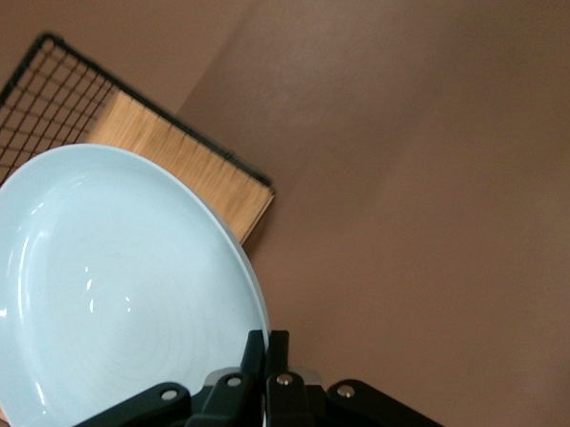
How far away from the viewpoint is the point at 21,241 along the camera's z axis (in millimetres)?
180

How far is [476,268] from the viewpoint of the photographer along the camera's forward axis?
0.48 metres

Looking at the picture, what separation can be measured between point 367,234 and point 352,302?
0.09 metres

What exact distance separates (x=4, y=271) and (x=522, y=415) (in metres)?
0.60

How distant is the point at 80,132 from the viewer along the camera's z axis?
0.45 m

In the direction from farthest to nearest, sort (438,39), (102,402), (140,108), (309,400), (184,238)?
1. (438,39)
2. (140,108)
3. (102,402)
4. (184,238)
5. (309,400)

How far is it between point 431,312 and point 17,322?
443 millimetres

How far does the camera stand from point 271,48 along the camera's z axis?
1.496 feet

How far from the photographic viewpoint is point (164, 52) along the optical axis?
45.4cm

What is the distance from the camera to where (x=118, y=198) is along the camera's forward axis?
0.16m

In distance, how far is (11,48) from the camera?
0.45 m

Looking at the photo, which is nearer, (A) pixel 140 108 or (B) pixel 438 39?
(A) pixel 140 108

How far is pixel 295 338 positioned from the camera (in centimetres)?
47.7

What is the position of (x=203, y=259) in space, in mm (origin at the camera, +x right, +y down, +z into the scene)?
(-35, 20, 162)

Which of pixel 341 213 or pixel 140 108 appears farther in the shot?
pixel 341 213

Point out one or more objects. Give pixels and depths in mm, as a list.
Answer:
- crate (166, 157): 303 mm
- plate (108, 291): 178 mm

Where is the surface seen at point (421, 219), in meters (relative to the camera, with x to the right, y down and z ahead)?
(0.174, 0.008, 0.471)

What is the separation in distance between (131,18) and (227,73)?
0.434 feet
